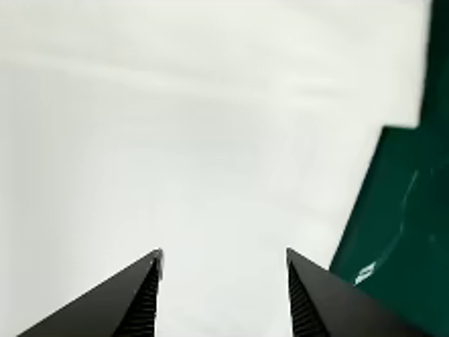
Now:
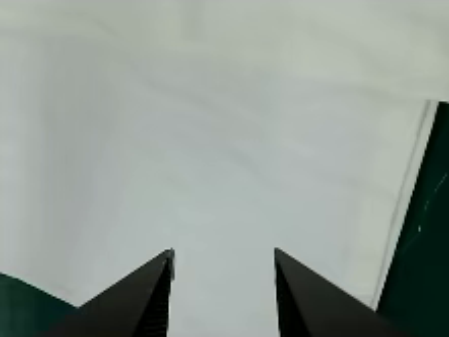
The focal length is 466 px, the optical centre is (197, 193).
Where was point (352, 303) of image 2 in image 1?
on the gripper
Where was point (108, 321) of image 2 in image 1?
on the gripper
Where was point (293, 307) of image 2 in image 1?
on the gripper
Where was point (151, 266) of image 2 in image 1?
on the gripper
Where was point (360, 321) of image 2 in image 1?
on the gripper
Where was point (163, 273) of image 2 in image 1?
on the gripper
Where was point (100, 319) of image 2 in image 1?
on the gripper
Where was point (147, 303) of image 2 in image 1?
on the gripper
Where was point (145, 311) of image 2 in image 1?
on the gripper
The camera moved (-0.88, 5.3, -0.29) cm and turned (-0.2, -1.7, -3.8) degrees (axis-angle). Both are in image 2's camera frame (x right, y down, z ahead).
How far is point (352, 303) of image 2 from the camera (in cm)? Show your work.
Same point in image 1: it moves with the camera, so can't triangulate
Estimated depth ≈ 12.3 cm
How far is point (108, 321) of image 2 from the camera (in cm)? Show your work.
Same point in image 1: it moves with the camera, so can't triangulate
Estimated depth ≈ 11.0 cm
